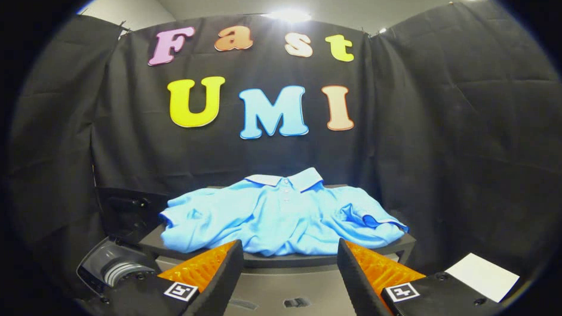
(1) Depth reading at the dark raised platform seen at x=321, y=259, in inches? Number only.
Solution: 7.4
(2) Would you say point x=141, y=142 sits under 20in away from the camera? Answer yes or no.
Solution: no
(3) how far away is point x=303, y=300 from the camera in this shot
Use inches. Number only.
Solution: 8.3
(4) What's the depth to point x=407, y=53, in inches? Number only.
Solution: 35.8
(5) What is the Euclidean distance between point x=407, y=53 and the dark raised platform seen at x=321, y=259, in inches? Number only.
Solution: 56.0
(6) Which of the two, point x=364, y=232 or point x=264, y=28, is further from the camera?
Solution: point x=264, y=28
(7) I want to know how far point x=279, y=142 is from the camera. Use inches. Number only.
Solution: 40.1
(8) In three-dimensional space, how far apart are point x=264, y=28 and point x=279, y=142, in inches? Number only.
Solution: 33.8
